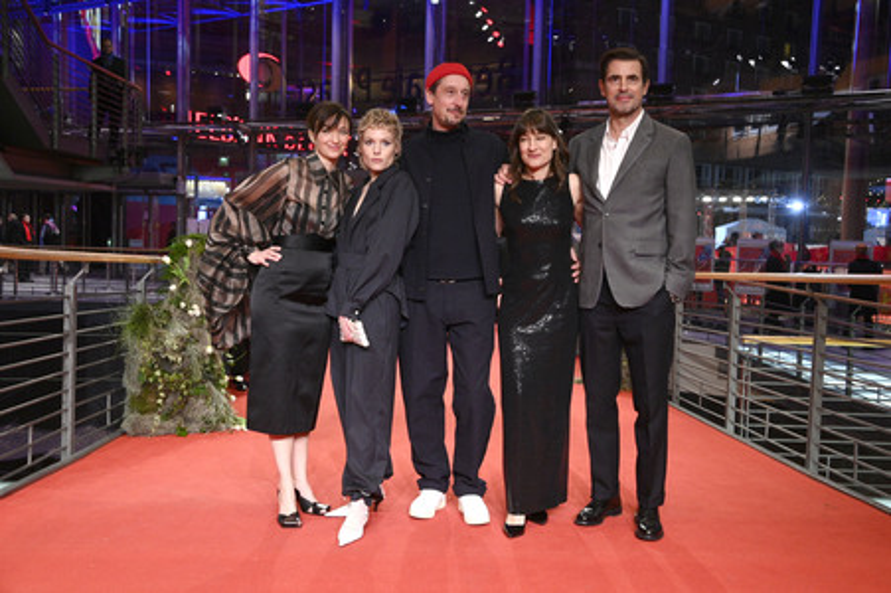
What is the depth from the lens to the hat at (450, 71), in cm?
372.0
